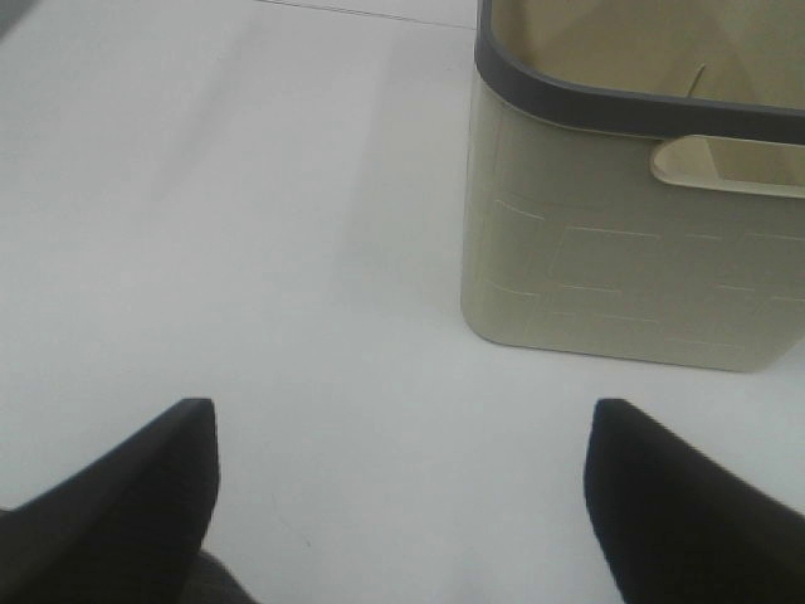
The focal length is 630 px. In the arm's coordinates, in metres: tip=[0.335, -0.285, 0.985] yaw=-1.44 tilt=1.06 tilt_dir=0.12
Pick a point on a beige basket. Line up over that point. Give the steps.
Beige basket: pixel (629, 252)
Where the gripper would land: below the picture
Offset right in the picture ≈ 0.125 m
Offset up in the picture ≈ 0.167 m
Picture right, in the arm's axes = (cos(yaw), sin(yaw)) = (cos(-1.44), sin(-1.44)) = (0.130, -0.991)
Picture up, in the arm's axes = (-sin(yaw), cos(yaw)) = (0.991, 0.130)
Move = offset right × picture right + offset up × picture up = 0.125 × (0.130, -0.991) + 0.167 × (0.991, 0.130) = (0.182, -0.102) m
Goal = tip + move = (0.335, -0.285) + (0.182, -0.102) = (0.517, -0.387) m
Distance to move = √(0.182² + (-0.102)²) = 0.209 m
Lined up to begin with (within 0.02 m)? 0.209 ≥ 0.02, so no
